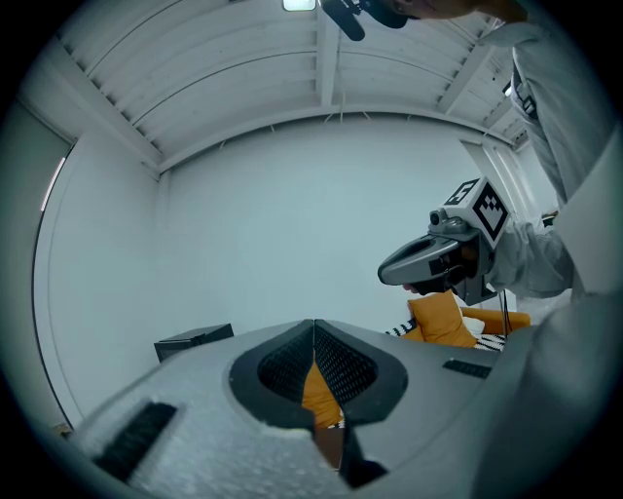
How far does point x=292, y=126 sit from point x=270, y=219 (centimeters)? 112 centimeters
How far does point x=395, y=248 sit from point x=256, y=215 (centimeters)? 112 centimeters
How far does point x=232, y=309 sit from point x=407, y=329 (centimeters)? 126 centimeters
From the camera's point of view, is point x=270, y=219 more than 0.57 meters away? yes
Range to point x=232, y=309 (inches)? That's 38 inches.
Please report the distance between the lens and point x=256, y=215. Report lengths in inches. 44 inches from the camera.
